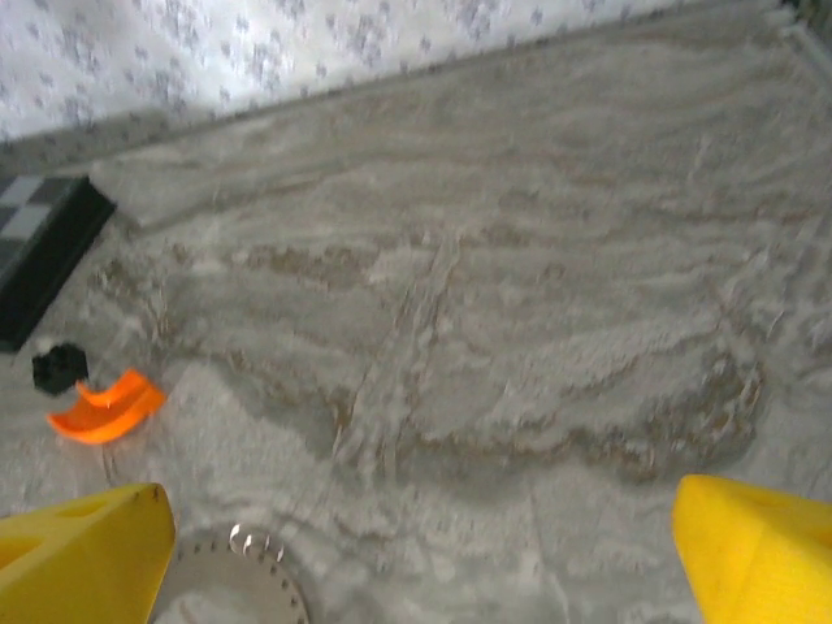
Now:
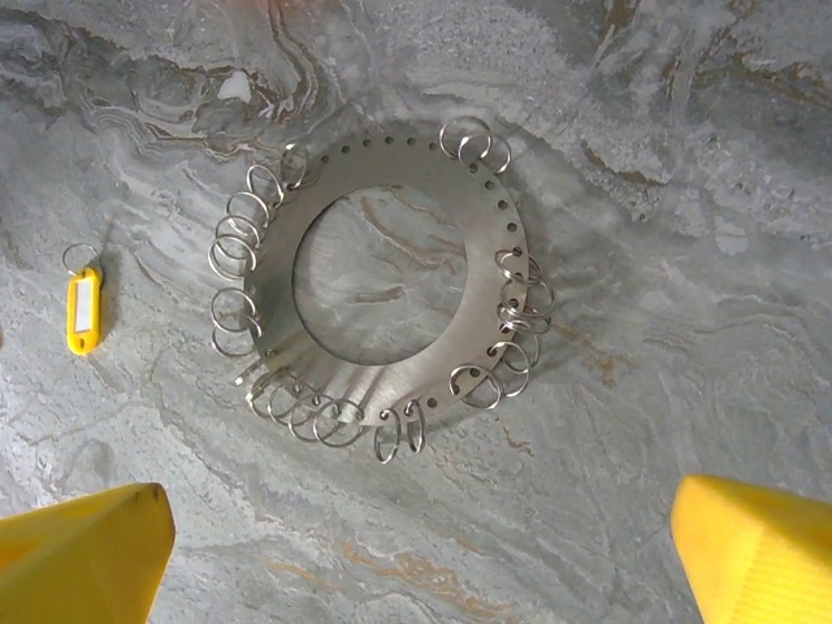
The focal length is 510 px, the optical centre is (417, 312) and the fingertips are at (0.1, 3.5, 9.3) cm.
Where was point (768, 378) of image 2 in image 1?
out of view
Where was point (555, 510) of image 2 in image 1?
out of view
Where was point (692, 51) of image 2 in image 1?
[391, 436]
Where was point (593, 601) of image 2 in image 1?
out of view
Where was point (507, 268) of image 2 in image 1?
out of view
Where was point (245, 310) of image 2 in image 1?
out of view
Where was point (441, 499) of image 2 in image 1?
out of view
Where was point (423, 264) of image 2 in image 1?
out of view
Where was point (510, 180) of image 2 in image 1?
[289, 559]
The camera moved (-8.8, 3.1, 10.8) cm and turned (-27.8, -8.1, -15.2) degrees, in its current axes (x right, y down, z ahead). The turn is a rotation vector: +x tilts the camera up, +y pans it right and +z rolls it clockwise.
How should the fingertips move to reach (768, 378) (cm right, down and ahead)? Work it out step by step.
Same point in image 1: out of view, so can't triangulate
Depth by eye ≈ 19.0 cm
Right of the camera ≈ 13.3 cm
Down from the camera ≈ 2.5 cm
Offset = (right, down, depth) − fingertips = (13.3, 2.5, 19.0) − (0.1, 3.5, 9.3) = (13.2, -1.0, 9.7) cm
Between the fingers? no
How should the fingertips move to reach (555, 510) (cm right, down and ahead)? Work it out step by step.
Same point in image 1: out of view, so can't triangulate
Depth by eye ≈ 20.3 cm
Right of the camera = (x − centre x) × depth ÷ focal length = (555 − 417) × 20.3 ÷ 510 = 5.5 cm
Down from the camera = (y − centre y) × depth ÷ focal length = (510 − 312) × 20.3 ÷ 510 = 7.9 cm
Offset = (right, down, depth) − fingertips = (5.5, 7.9, 20.3) − (0.1, 3.5, 9.3) = (5.4, 4.4, 11.0) cm
Between the fingers? no
